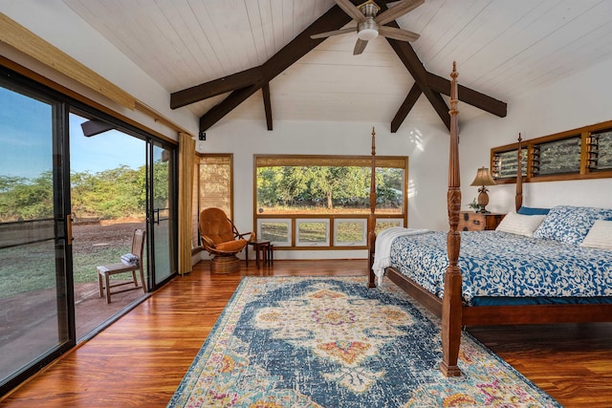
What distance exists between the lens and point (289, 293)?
373cm

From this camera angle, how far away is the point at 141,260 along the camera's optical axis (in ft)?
12.0

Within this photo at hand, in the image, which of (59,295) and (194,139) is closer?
(59,295)

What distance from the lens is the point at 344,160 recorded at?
5781 millimetres

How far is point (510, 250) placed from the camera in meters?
2.63

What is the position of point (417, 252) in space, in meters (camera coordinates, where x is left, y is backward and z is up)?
(-1.06, -2.81, -0.47)

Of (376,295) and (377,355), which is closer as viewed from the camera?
(377,355)

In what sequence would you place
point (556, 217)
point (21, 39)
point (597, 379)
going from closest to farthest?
point (21, 39) → point (597, 379) → point (556, 217)

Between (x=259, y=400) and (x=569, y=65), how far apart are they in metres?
4.71

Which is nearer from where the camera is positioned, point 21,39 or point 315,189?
point 21,39

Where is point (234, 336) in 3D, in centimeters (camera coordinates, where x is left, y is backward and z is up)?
(63, -262, -118)

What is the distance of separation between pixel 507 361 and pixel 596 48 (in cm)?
333

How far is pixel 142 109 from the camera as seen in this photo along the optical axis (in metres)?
3.42

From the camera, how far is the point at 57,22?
207cm

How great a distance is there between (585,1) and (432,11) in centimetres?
129

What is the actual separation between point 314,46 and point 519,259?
3118 millimetres

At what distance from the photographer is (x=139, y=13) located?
2512 mm

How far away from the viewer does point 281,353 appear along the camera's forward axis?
7.75 ft

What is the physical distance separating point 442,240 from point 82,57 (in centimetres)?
368

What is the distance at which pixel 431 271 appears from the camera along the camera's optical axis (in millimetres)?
2484

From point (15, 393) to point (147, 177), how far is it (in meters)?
2.48

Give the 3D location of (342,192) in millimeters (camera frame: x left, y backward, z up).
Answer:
(-740, -5926, 231)

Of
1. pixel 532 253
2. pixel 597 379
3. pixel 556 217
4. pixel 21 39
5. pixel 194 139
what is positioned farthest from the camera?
pixel 194 139
